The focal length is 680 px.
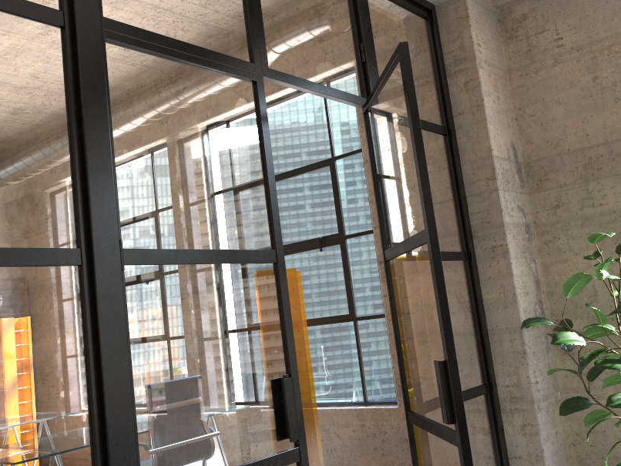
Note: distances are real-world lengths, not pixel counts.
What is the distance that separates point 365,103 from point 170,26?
3.87ft

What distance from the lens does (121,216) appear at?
216cm

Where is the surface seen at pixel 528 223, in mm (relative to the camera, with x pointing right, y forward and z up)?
(1325, 4214, 57)

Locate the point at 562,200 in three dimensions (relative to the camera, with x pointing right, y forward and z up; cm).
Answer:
(152, 418, 20)

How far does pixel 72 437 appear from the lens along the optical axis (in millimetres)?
1900

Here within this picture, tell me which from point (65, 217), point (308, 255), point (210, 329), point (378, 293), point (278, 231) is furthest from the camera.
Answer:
point (308, 255)

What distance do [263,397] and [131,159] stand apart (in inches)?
38.9

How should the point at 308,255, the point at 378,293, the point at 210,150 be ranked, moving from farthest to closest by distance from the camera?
the point at 308,255
the point at 378,293
the point at 210,150

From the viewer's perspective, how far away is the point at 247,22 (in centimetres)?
283

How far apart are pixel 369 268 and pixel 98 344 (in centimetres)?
330

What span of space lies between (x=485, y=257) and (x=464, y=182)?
461 millimetres

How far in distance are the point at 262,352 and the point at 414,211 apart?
83cm

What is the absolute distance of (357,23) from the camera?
351 cm

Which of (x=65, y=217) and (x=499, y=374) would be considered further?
(x=499, y=374)

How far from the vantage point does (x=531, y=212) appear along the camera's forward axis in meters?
4.29

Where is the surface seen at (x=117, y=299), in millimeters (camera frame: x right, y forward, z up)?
(-585, 2055, -201)

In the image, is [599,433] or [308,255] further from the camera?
[308,255]

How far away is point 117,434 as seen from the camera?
198 centimetres

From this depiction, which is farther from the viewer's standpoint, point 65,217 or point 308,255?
point 308,255

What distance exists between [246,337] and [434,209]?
1.70 m

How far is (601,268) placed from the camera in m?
3.44

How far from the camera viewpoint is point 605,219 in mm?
4022

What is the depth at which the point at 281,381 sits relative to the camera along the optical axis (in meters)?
2.61
